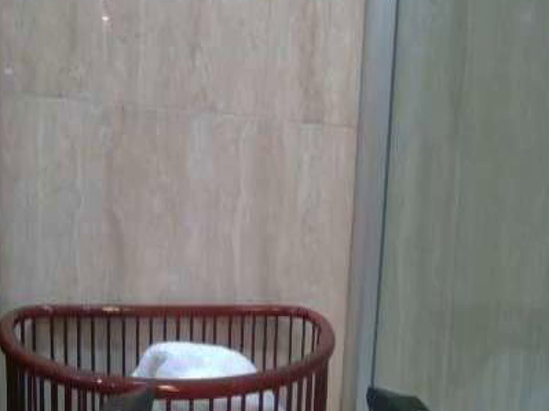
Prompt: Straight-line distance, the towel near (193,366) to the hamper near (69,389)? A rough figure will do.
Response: about 116 millimeters

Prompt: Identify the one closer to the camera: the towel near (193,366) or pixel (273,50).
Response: the towel near (193,366)

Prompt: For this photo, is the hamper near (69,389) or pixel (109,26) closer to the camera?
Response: the hamper near (69,389)

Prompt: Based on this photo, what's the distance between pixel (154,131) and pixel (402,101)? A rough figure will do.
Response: about 320 millimeters

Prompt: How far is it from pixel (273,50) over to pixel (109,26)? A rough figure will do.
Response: about 212 millimeters

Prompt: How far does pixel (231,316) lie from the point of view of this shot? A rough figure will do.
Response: about 601 millimeters

